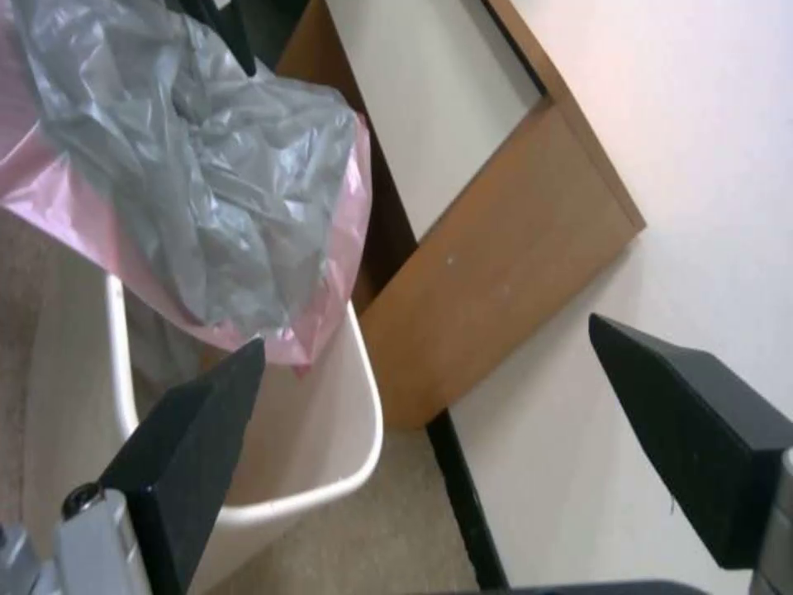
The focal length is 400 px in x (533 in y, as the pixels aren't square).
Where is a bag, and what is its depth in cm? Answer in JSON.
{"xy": [190, 181], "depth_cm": 21.6}
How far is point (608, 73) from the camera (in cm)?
60.3
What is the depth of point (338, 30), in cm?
52.6
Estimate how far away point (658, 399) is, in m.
0.092
